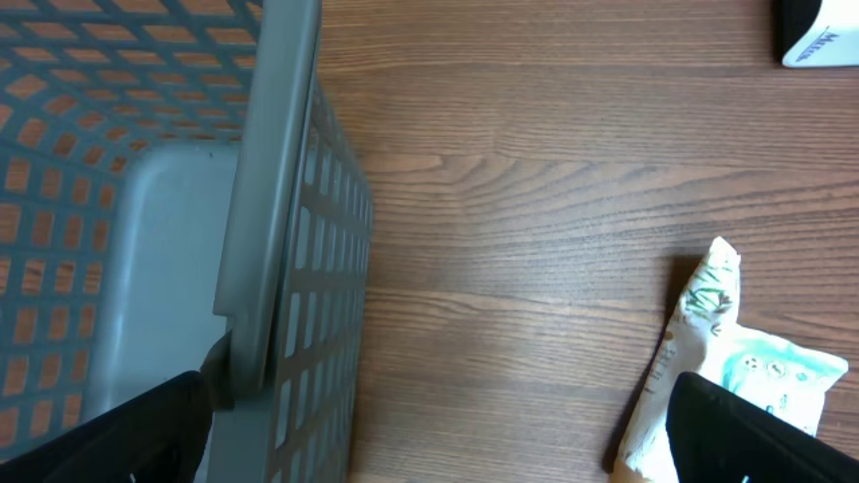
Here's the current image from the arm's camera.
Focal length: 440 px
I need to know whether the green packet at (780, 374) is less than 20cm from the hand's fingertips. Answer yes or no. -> No.
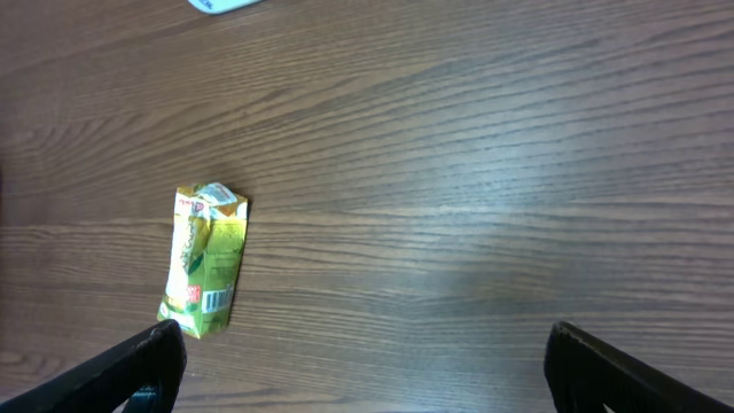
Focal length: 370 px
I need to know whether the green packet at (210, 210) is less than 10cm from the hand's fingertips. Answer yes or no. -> No.
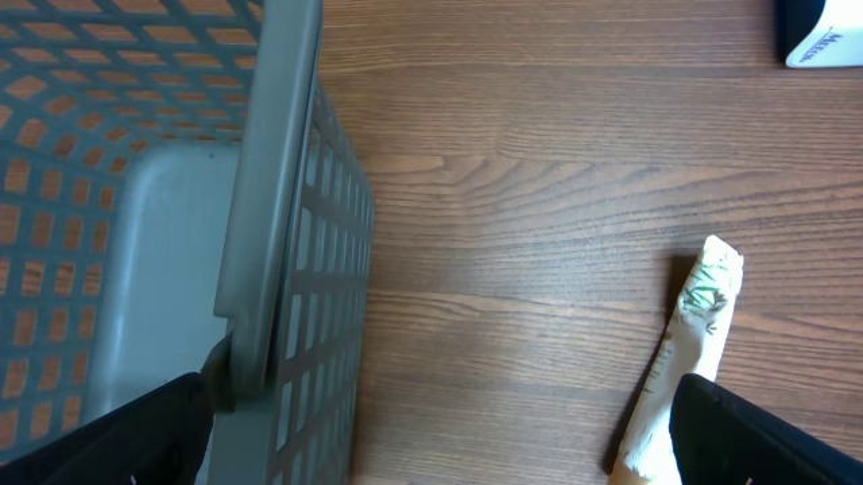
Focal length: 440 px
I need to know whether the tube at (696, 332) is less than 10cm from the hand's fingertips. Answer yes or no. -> No.
